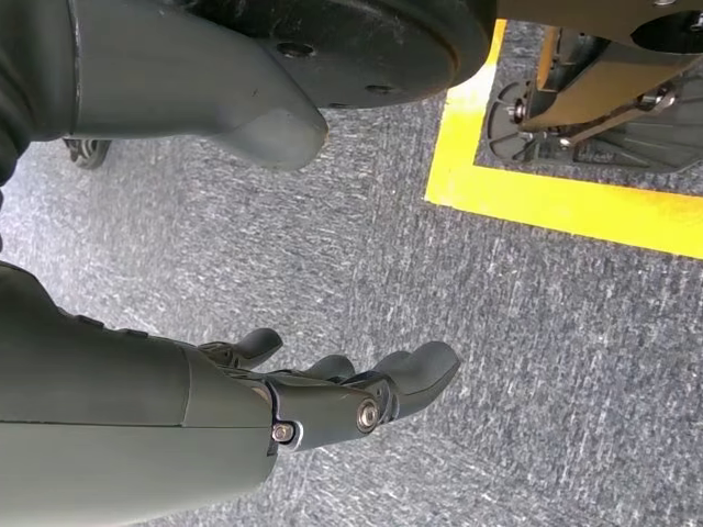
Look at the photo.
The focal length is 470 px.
Ranking the spot at [487, 404] and the spot at [620, 452] by distance from the camera, which comes out farther?
a. the spot at [620, 452] b. the spot at [487, 404]
b
What's the depth to the spot at [626, 272]?
a. 111.2 cm b. 46.9 cm c. 72.2 cm d. 30.5 cm
b
what is distance of the spot at [490, 415] to the camera
a. 26.1 cm b. 54.4 cm
b
Find out if the spot at [597, 300] is farther than 100 cm from the camera
a. Yes b. No
b
How far back from the lens is the spot at [628, 221]?
a. 88.4 cm b. 46.8 cm
b
Less than 70 cm from the camera: is that where the spot at [517, 501] is?
a. Yes b. No
a
